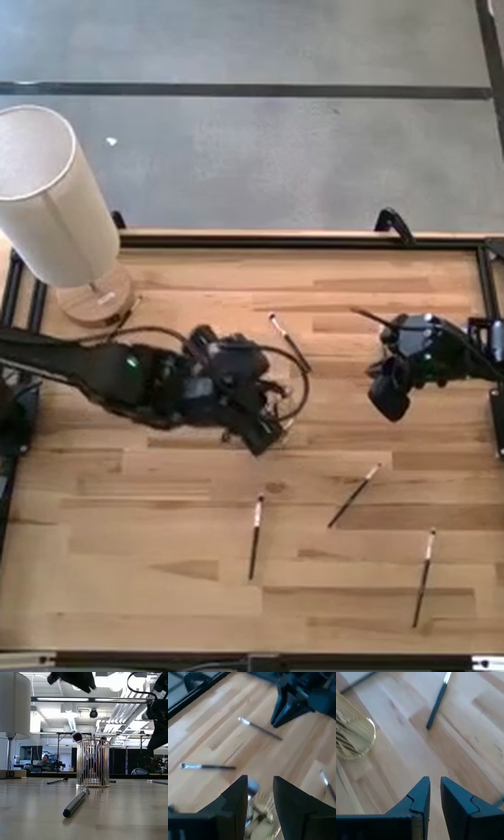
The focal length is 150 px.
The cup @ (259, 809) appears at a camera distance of 316 mm.
